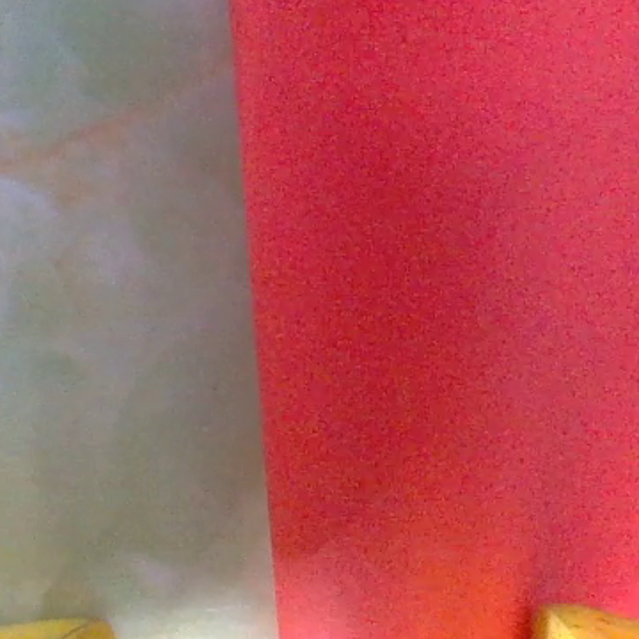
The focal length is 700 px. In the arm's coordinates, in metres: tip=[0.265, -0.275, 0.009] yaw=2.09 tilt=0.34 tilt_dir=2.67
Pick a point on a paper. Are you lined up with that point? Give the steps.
Paper: at (535, 306)
Going straight down, the gripper lands at: (311, 593)
Offset right in the image ~ 0.026 m
Offset up in the image ~ 0.040 m
Image right, in the arm's axes = (cos(yaw), sin(yaw)) = (cos(2.09), sin(2.09)) = (-0.496, 0.868)
Image up, in the arm's axes = (-sin(yaw), cos(yaw)) = (-0.868, -0.496)
Move = offset right * image right + offset up * image up = 0.026 * (-0.496, 0.868) + 0.040 * (-0.868, -0.496) = (-0.048, 0.003) m
New position = tip + move = (0.265, -0.275) + (-0.048, 0.003) = (0.217, -0.272) m
Length of the move = sqrt((-0.048)**2 + 0.003**2) = 0.048 m
Lined up (within 0.02 m)? 0.048 >= 0.02, so no
